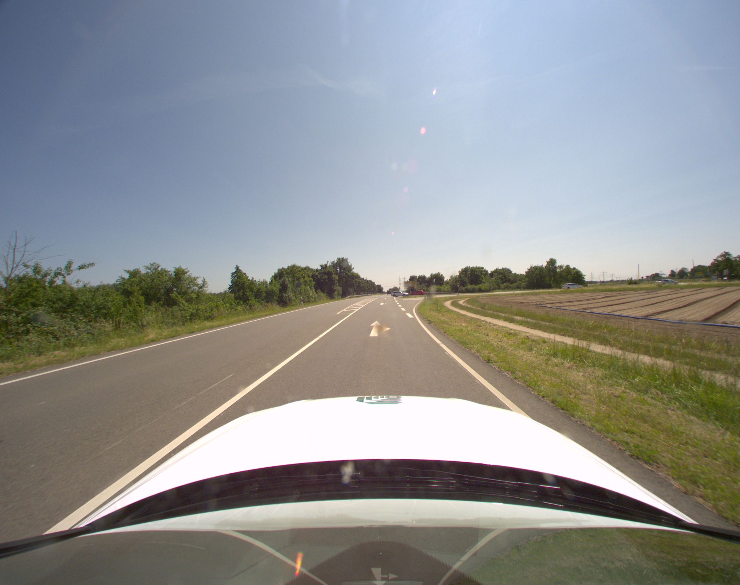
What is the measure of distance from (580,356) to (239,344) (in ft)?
28.3

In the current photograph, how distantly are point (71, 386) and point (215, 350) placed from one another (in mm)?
2788

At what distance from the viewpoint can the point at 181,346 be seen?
816 cm

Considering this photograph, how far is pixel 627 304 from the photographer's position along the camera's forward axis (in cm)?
2157

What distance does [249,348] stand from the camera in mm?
7658

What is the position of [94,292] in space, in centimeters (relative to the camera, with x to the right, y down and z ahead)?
(-1231, 7, 1214)

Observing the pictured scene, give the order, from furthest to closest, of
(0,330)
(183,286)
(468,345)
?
(183,286) → (0,330) → (468,345)

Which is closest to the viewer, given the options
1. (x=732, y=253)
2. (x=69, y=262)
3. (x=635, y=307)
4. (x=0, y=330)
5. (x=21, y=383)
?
(x=21, y=383)

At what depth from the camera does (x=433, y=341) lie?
8344 mm

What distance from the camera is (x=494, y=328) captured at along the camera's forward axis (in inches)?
442

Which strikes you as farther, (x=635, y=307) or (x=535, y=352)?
(x=635, y=307)

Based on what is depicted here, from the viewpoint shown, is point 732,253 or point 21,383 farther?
point 732,253

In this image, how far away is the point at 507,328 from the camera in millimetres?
11490

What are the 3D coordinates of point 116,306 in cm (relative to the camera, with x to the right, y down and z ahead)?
(-1177, 70, 1261)

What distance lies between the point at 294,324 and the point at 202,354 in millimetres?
6221

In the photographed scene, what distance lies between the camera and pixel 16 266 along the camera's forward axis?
9.70m

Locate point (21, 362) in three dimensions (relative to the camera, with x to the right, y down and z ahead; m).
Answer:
(-8.51, 1.71, 6.67)

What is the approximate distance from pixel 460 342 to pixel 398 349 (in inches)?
80.7

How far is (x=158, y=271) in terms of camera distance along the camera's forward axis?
82.5ft

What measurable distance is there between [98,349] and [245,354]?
5.01 m

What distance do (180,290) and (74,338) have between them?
19.5 m

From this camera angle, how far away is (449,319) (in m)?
14.4

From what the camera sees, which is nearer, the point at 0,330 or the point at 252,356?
the point at 252,356
